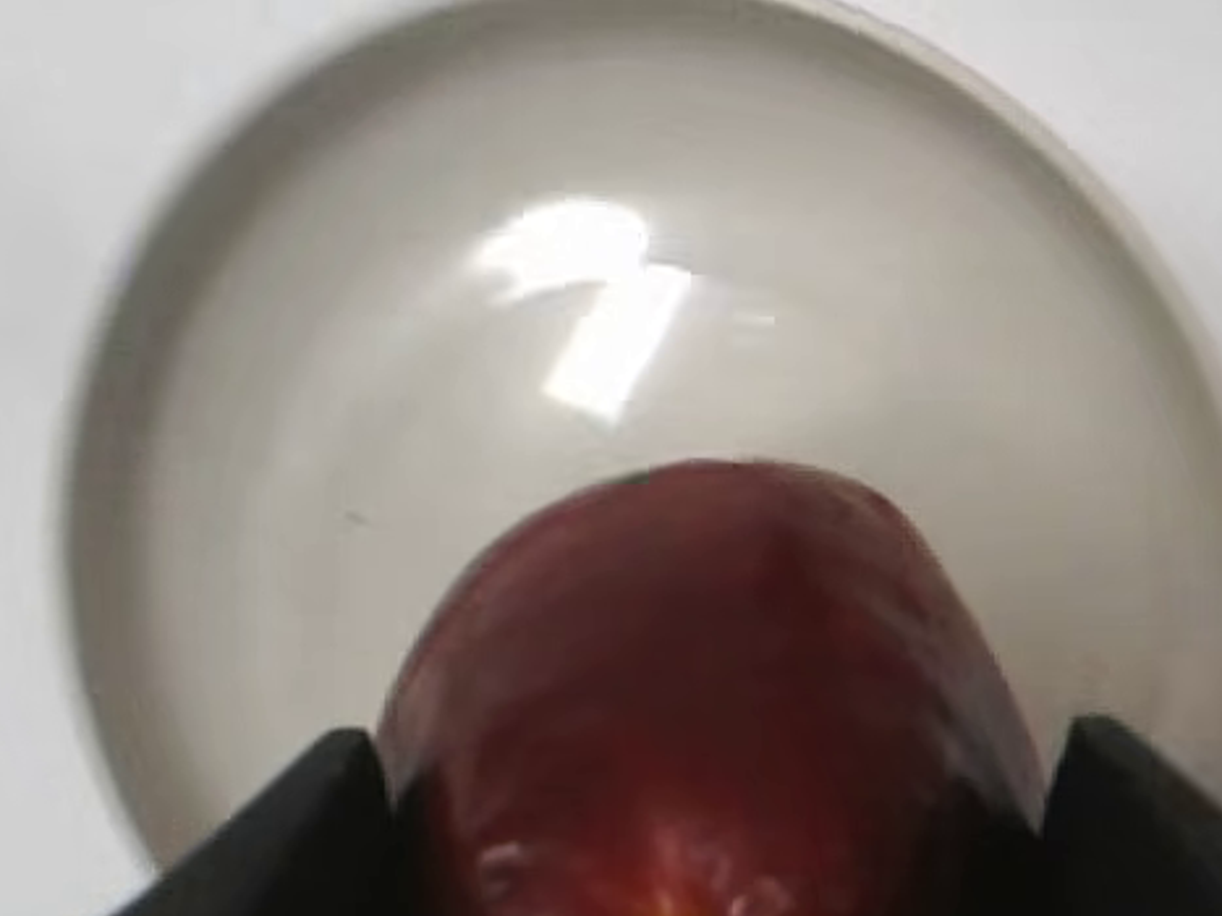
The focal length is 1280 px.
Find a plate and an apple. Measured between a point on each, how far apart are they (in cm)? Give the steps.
Plate: pixel (561, 236), depth ≈ 22.4 cm
Apple: pixel (713, 768), depth ≈ 9.7 cm
Offset in the image plane ≈ 7.8 cm
Depth offset = 22.4 − 9.7 = 12.7 cm
Total distance = √(offset in the image plane² + depth offset²) = √(7.8² + 12.7²) = 14.9 cm
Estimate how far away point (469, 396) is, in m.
0.231
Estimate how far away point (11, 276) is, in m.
0.247
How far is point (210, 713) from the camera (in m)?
0.246
